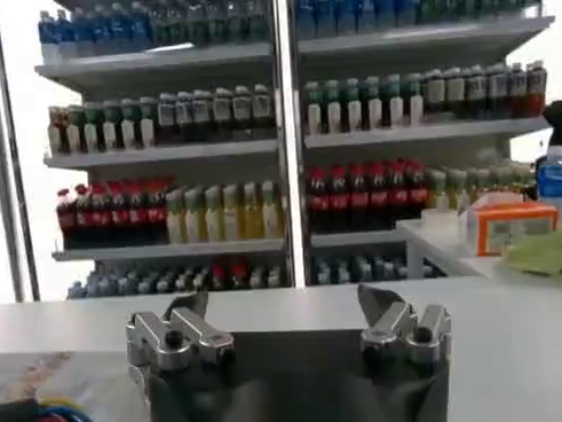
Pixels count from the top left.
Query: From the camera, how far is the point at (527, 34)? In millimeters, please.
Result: 1409mm or so.
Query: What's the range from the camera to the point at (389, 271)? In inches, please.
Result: It's roughly 54in from the lens.
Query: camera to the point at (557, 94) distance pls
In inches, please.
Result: 67in from the camera.
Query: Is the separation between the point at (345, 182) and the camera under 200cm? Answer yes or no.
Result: Yes
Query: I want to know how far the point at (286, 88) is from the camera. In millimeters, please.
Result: Depth: 1219mm.
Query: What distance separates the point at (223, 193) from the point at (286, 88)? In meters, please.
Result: About 0.45m, straight-line.
